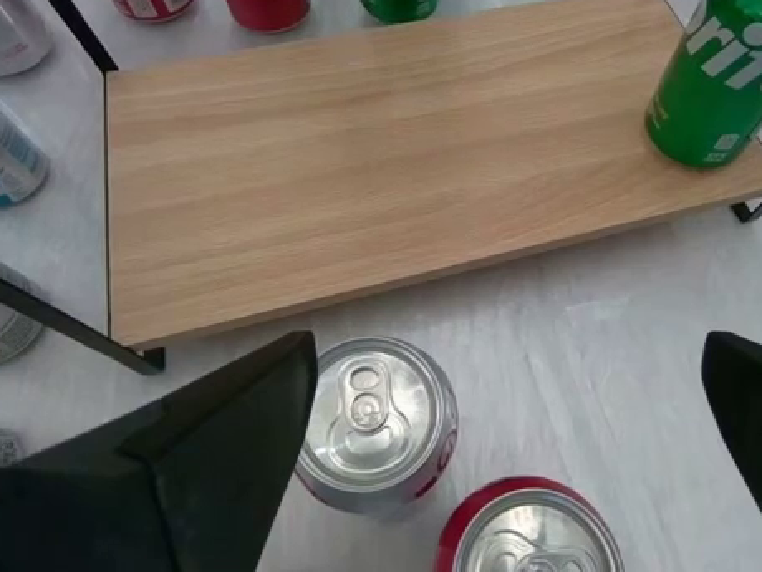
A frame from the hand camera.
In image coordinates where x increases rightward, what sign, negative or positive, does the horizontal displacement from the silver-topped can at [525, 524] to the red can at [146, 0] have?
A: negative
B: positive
A: negative

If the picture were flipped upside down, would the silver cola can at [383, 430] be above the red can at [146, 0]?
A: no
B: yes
B: yes

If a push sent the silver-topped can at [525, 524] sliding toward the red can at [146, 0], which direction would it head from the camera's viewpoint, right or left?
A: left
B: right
A: left

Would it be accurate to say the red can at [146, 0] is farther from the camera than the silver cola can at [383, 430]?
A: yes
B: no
A: yes

